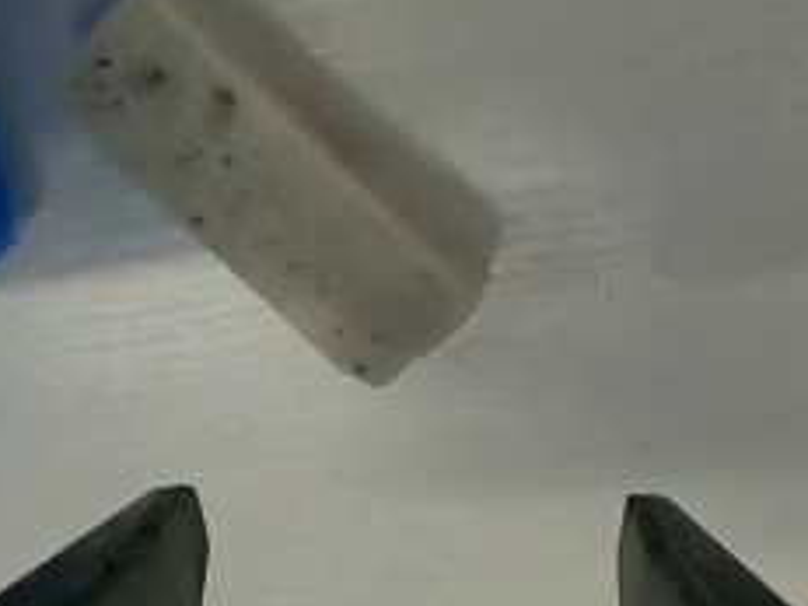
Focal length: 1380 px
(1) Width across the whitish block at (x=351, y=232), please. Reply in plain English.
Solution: Close to 2.4 centimeters.
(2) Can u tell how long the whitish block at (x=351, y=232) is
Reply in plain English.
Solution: close to 5.3 centimeters
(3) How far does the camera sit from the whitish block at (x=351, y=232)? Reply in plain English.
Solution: Depth: 16.1 centimeters.
